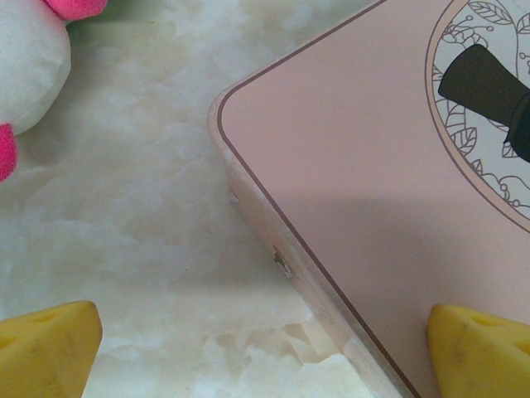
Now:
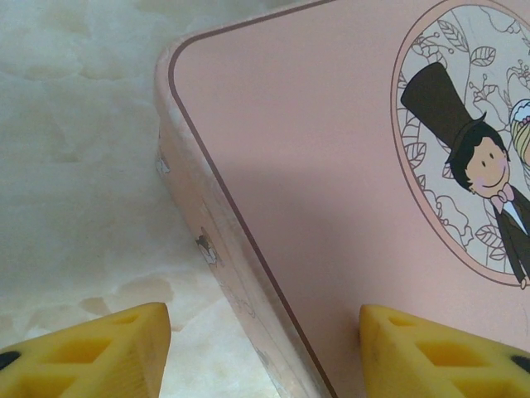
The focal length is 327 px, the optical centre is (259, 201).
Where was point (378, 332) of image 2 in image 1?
on the gripper
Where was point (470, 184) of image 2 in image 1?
out of view
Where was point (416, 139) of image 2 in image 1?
moved
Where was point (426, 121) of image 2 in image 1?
moved
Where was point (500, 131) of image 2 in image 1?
out of view
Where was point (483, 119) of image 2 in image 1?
out of view
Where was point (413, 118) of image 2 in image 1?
moved
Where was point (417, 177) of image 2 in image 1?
moved
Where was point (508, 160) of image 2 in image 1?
out of view
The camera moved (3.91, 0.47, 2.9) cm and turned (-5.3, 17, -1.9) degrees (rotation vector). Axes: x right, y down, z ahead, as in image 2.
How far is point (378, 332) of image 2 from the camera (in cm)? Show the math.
Match in image 1: it moves with the camera, so can't triangulate
Depth by eye ≈ 7.8 cm
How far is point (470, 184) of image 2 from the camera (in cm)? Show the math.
Match in image 1: out of view, so can't triangulate
Depth by eye ≈ 11.7 cm
